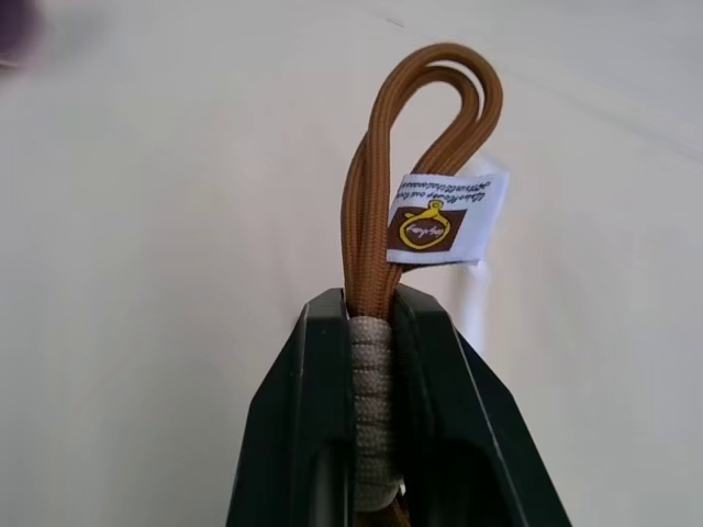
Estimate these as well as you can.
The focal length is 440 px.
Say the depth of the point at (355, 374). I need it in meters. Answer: Approximately 0.075 meters
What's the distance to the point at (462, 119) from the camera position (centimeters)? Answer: Approximately 9.7 centimeters
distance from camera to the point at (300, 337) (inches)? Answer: Approximately 2.8 inches
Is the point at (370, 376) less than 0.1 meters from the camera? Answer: Yes
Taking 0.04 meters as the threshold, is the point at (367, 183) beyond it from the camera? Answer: Yes
